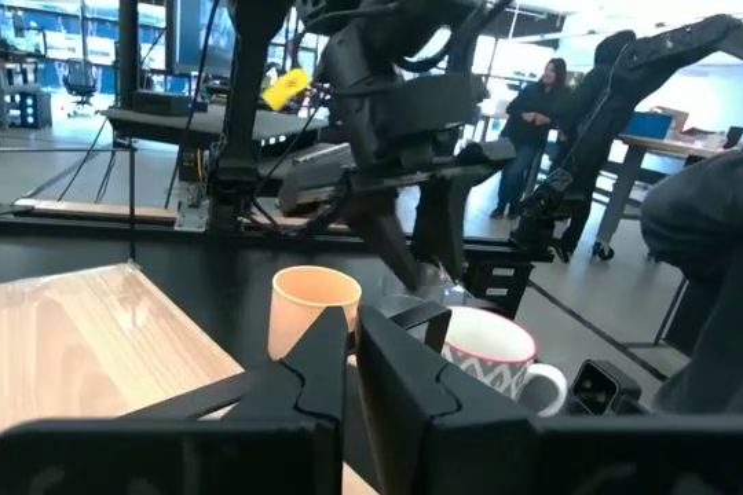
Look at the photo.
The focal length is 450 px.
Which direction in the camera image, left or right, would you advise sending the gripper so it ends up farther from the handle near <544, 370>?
left
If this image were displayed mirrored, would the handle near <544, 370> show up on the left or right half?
left
